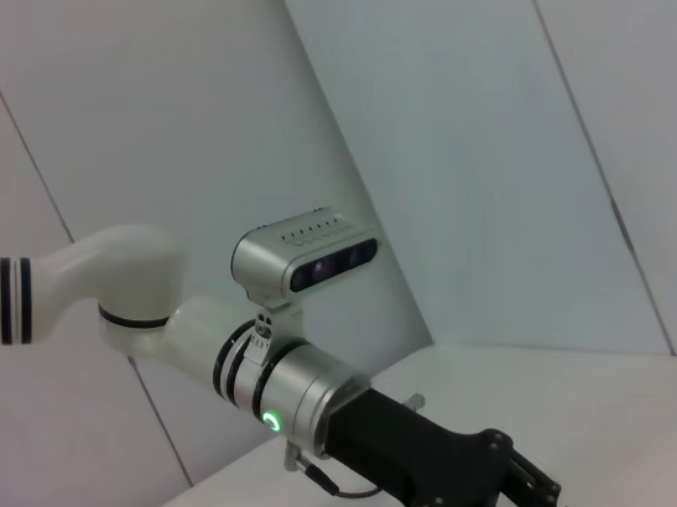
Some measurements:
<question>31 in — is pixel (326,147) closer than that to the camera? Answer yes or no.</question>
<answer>No</answer>
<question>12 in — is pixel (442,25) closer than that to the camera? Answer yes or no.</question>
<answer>No</answer>
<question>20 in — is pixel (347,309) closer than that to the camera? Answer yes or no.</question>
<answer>No</answer>
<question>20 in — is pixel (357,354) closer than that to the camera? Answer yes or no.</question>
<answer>No</answer>
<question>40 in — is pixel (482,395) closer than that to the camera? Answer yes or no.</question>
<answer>Yes</answer>
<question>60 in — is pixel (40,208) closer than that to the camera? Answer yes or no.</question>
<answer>Yes</answer>
